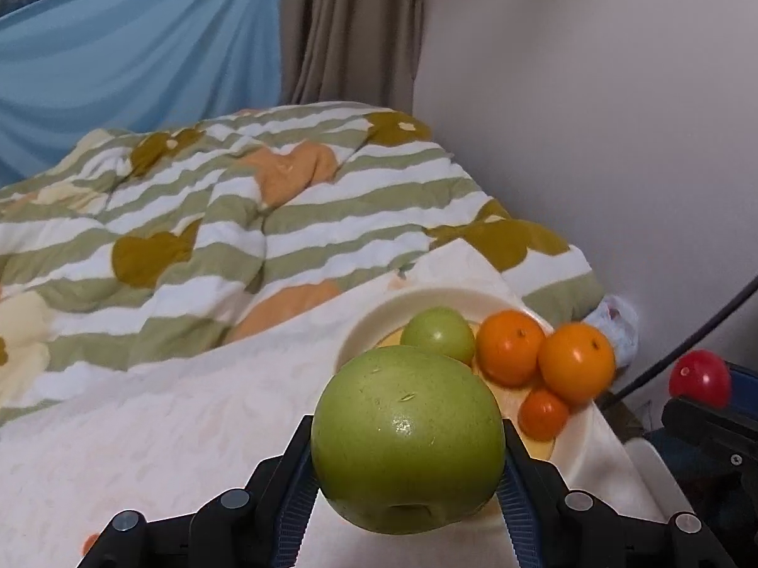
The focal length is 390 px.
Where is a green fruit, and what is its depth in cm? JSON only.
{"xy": [409, 437], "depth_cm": 8.1}
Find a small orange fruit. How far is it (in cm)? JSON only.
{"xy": [510, 338], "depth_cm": 28.3}
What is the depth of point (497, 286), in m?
0.370
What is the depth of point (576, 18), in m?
0.559
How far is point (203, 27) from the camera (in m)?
0.849
